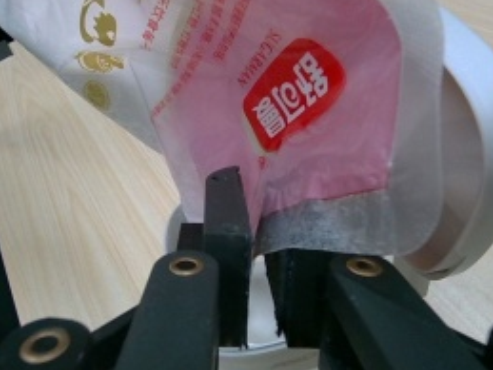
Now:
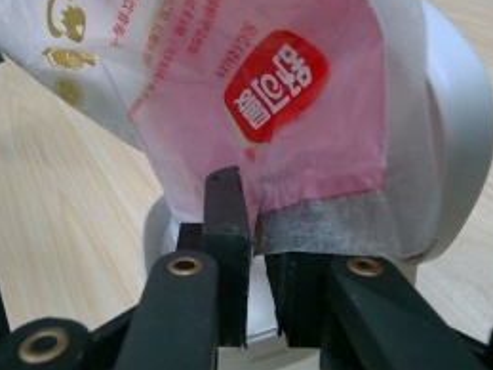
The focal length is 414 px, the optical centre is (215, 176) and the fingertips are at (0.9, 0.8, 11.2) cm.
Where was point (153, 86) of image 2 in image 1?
[176, 90]
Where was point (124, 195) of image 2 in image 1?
[135, 195]
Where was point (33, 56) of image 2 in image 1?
[64, 60]
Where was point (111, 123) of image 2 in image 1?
[135, 126]
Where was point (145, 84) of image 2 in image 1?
[169, 88]
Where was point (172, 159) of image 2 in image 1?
[188, 162]
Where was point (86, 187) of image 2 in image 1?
[97, 186]
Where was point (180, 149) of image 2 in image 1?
[196, 153]
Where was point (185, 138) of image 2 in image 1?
[203, 142]
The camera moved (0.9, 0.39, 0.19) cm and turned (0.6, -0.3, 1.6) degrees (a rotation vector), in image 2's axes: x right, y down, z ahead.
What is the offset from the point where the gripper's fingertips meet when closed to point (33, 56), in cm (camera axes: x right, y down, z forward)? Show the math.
In image 1: (64, 60)
Lens distortion: small
Without the rotation = (64, 60) rotated by (-0.6, 0.3, -1.6) degrees = (64, 69)
Disparity in x = 64 - 33 = 31 px
Pixels from centre = 64 - 215 = -151 px
Depth = (focal length * move right - pixels from centre * move ahead) / disparity = (414 * 0.9 - (-151) * 0.19) / 31 = (372.6 - (-28.69)) / 31 = 401.29 / 31 = 12.9 cm
Right of the camera = (x - centre x) * depth / focal length = (33 - 215) * 12.9 / 414 = -5.7 cm
Down from the camera = (y - centre y) * depth / focal length = (56 - 176) * 12.9 / 414 = -3.7 cm
Offset = (right, down, depth) - fingertips = (-5.7, -3.7, 12.9) - (0.9, 0.8, 11.2) = (-6.6, -4.5, 1.7) cm
Between the fingers? no
